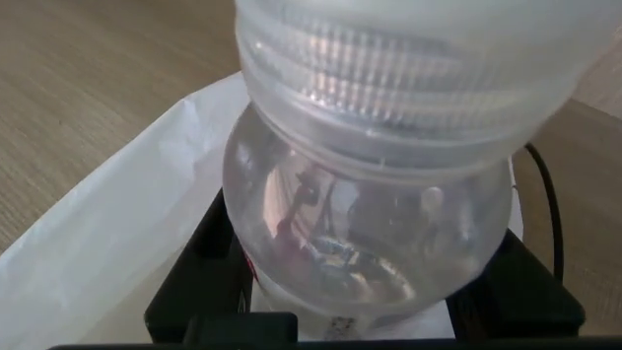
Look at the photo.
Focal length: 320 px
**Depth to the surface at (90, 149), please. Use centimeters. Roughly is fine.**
26 cm

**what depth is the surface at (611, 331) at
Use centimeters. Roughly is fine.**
20 cm

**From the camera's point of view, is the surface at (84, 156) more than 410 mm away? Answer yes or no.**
No

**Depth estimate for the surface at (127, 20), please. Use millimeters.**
360 mm

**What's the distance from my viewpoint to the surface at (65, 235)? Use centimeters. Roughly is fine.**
21 cm

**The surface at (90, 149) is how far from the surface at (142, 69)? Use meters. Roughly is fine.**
0.10 m

